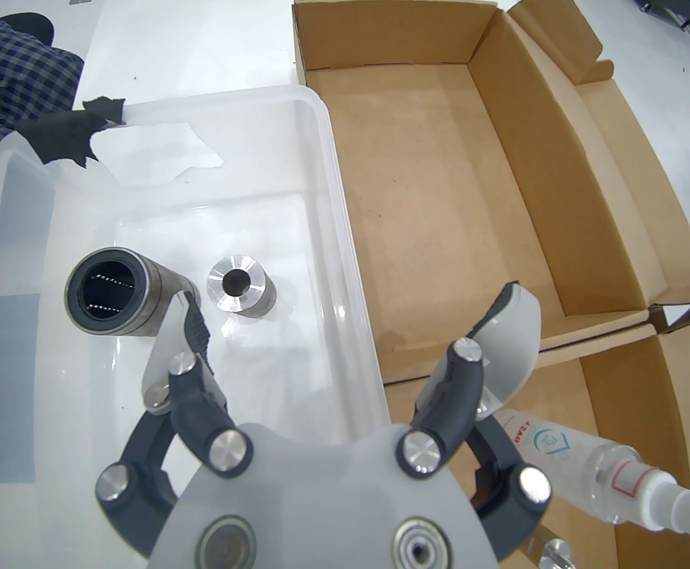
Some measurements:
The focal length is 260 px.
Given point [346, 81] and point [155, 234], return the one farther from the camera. Point [346, 81].
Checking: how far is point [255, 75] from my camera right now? 27.1 cm.
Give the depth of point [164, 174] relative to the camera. 19.2 cm.
